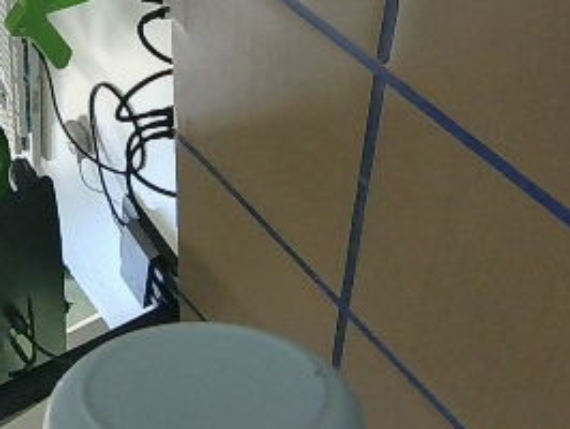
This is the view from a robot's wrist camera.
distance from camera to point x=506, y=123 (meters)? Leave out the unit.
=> 0.557
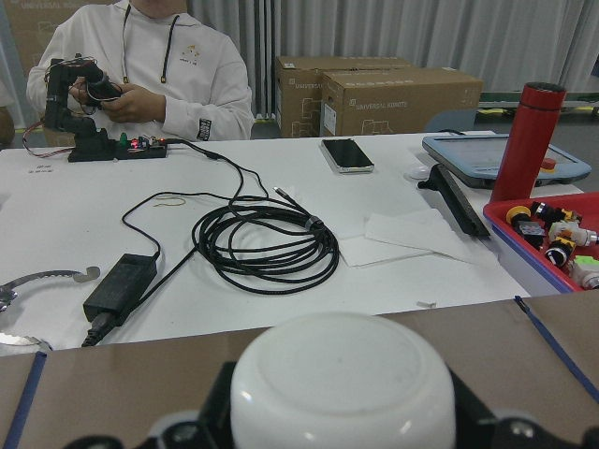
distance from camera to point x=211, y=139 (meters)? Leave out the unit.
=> 1.227
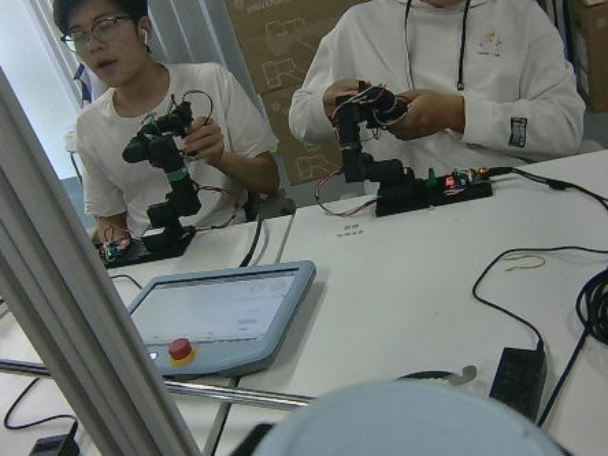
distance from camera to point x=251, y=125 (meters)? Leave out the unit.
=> 1.495
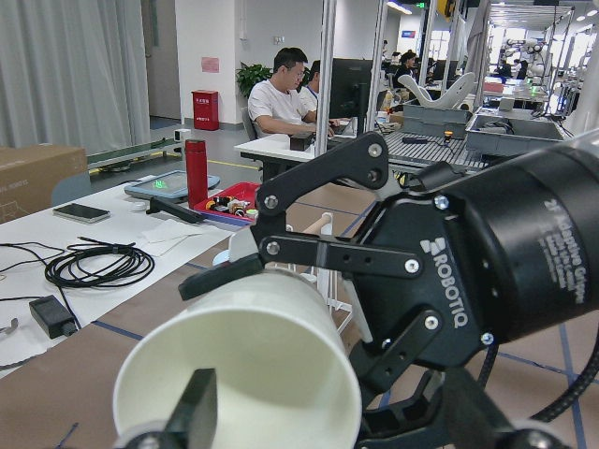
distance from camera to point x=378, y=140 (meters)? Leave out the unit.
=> 0.179
